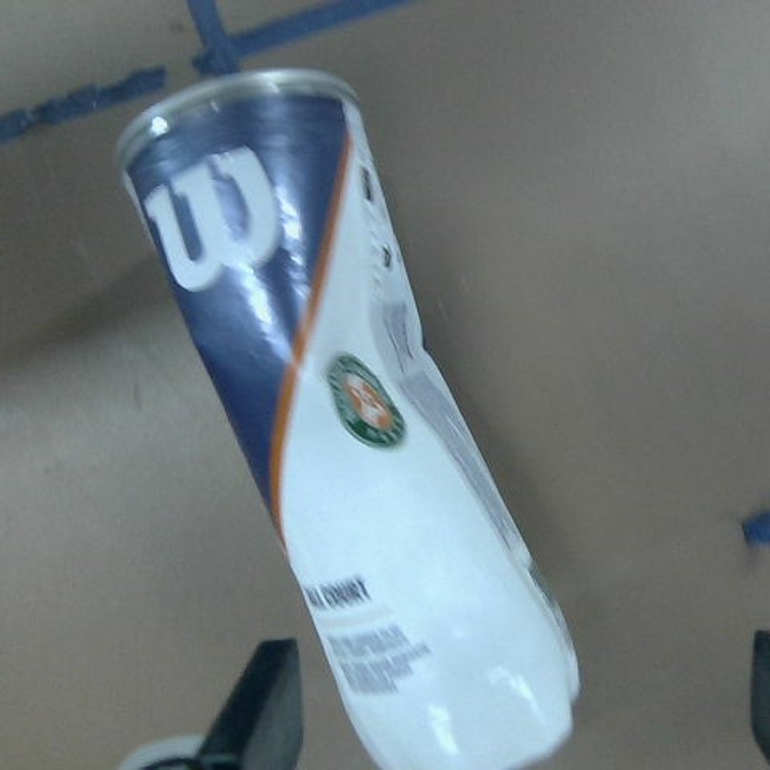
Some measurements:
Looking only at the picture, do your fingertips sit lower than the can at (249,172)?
Yes.
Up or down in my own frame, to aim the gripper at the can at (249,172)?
Up.
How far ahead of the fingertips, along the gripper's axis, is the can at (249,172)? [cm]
4.2 cm.
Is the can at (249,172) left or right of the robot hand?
Left.
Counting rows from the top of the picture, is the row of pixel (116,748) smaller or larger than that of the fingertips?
Larger.
